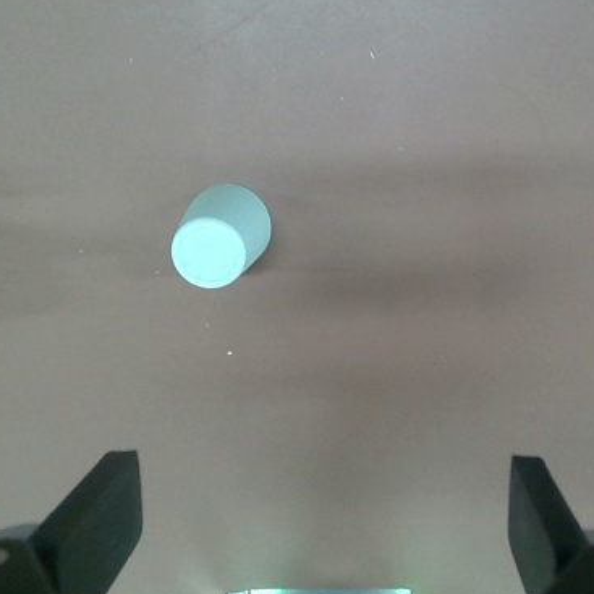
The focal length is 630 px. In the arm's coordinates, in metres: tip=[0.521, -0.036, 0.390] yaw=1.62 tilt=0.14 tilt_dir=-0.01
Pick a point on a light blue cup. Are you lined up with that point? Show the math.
Light blue cup: pixel (224, 235)
Going straight down, the gripper lands at: (359, 194)
Gap right in the image ≈ -0.098 m
Gap up in the image ≈ -0.013 m
Image right, in the arm's axes = (cos(yaw), sin(yaw)) = (cos(1.62), sin(1.62)) = (-0.049, 0.999)
Image up, in the arm's axes = (-sin(yaw), cos(yaw)) = (-0.999, -0.049)
Move = gap right × image right + gap up × image up = -0.098 × (-0.049, 0.999) + (-0.013) × (-0.999, -0.049) = (0.018, -0.097) m
Goal = tip + move = (0.521, -0.036) + (0.018, -0.097) = (0.539, -0.133) m
Distance to move = √(0.018² + (-0.097)²) = 0.099 m
Lined up (within 0.02 m)? 0.099 ≥ 0.02, so no
